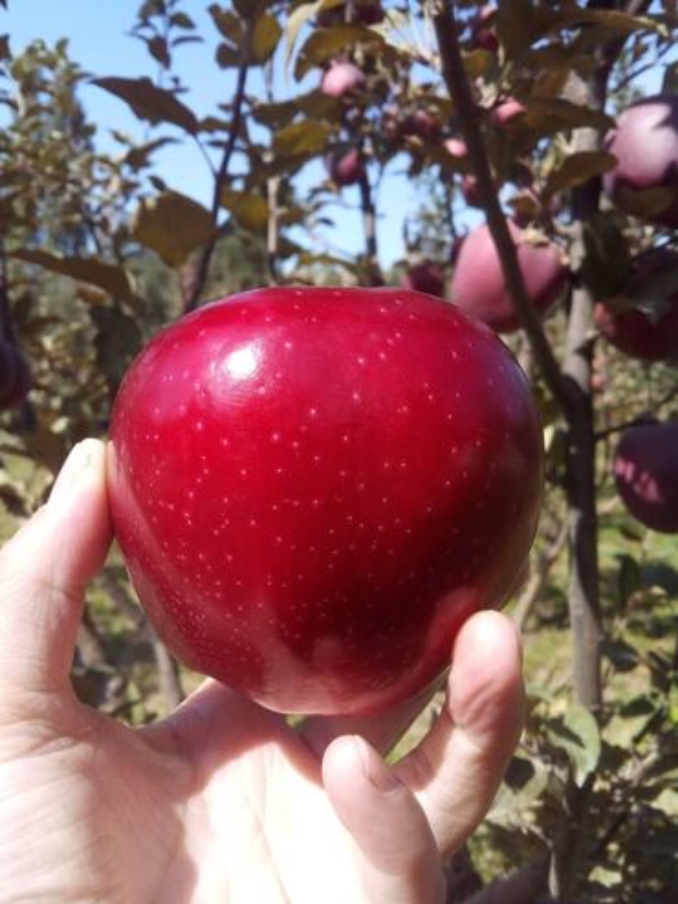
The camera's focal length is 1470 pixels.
Q: Let me know whether the blurred apple in background near (492, 283) exceeds 3 cm in width.
A: yes
Q: Of the leaf near (83, 272) and the blurred apple in background near (492, 283), which lies nearer to the camera?
A: The leaf is the nearer one.
